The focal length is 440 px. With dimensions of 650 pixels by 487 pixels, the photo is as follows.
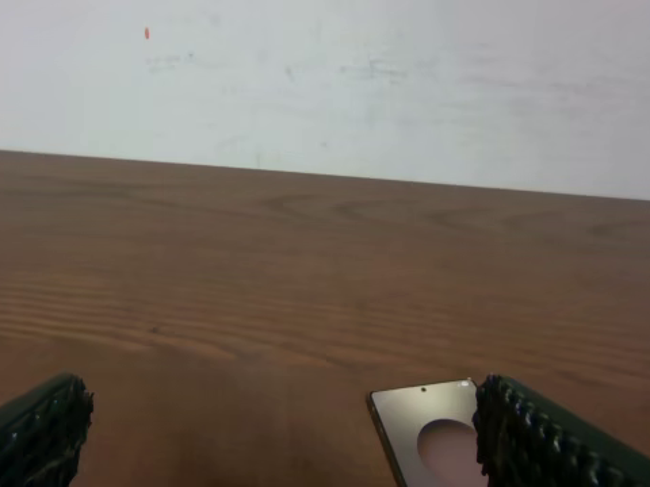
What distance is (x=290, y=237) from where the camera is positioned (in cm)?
46.7

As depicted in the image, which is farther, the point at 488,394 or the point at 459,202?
the point at 459,202

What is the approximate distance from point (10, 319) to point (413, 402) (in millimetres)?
305

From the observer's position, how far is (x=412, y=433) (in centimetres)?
27.2

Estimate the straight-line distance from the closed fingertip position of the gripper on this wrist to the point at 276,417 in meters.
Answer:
0.201

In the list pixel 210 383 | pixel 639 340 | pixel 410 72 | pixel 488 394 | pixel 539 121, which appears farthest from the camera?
pixel 539 121

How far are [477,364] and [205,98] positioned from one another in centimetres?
44.8

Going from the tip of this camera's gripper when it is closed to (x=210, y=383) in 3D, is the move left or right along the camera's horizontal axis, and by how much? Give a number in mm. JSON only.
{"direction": "left", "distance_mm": 69}

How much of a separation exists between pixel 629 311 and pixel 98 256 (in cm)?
49.4

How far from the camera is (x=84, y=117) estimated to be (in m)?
0.567

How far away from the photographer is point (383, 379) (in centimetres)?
31.7

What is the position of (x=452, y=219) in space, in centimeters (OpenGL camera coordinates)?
(15.2, 2.9, -54.4)

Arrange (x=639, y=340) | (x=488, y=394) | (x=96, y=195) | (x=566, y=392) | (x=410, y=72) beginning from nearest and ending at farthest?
(x=488, y=394)
(x=566, y=392)
(x=639, y=340)
(x=96, y=195)
(x=410, y=72)

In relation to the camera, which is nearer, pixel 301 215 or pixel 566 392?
pixel 566 392

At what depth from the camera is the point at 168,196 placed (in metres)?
0.517

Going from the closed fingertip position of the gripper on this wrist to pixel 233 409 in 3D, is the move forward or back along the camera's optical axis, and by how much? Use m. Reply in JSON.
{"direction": "forward", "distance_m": 0.185}

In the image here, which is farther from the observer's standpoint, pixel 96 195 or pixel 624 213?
pixel 624 213

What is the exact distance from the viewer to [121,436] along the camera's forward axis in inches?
9.94

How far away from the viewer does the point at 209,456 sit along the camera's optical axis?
25.0cm

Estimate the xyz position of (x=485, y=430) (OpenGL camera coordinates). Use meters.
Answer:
(0.034, -0.040, -0.097)

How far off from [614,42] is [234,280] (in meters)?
0.526

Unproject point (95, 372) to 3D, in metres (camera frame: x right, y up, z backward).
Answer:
(-0.158, -0.089, -0.289)

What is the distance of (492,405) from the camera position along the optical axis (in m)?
0.095

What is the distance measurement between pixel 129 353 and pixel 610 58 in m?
0.624

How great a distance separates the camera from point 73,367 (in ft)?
0.949

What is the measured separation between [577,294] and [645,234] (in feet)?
0.660

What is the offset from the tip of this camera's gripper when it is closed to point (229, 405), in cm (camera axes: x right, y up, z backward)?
(-5.3, -7.1, -18.6)
